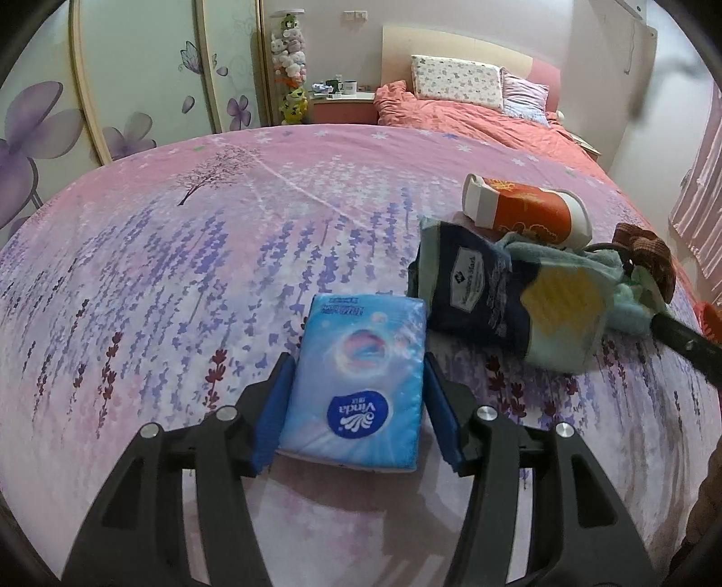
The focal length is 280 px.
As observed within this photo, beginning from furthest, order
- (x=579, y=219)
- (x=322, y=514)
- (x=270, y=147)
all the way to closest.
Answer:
(x=270, y=147) → (x=579, y=219) → (x=322, y=514)

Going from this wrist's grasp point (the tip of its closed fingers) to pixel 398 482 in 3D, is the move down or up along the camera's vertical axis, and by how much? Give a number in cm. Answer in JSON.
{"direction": "down", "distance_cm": 4.1}

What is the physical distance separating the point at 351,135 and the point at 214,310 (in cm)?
27.2

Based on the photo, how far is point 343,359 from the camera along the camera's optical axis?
0.333ft

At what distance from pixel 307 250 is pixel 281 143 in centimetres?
20.5

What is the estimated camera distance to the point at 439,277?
125mm

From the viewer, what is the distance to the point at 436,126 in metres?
1.078

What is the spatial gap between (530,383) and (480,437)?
2.95 inches

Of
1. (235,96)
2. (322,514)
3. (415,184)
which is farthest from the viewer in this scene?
(235,96)

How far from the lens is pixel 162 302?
14.5 cm

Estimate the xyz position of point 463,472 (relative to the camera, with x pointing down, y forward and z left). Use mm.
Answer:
(48, 61, -28)

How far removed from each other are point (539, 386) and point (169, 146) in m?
0.563

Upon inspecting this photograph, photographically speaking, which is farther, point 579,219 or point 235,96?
point 235,96

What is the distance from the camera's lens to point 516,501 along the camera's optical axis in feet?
0.135

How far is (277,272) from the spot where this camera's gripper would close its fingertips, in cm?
7.6

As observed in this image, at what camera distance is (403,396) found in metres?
0.092

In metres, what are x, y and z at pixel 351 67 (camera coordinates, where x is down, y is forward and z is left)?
(-1.646, 1.520, 0.056)

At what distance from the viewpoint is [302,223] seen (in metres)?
0.191

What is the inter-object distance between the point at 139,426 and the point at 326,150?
29.7cm

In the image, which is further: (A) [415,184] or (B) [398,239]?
(A) [415,184]

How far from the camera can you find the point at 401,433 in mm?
85

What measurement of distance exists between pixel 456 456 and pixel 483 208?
0.500 feet

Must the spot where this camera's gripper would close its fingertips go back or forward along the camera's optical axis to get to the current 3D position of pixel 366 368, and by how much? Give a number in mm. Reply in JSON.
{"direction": "back", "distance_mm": 32}

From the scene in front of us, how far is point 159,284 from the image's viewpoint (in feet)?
0.508

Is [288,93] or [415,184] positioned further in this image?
[288,93]

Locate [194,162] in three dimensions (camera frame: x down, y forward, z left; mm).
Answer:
(-167, 278, 210)

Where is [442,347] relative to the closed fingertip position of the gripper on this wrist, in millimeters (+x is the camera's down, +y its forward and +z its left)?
(-8, 2, -42)
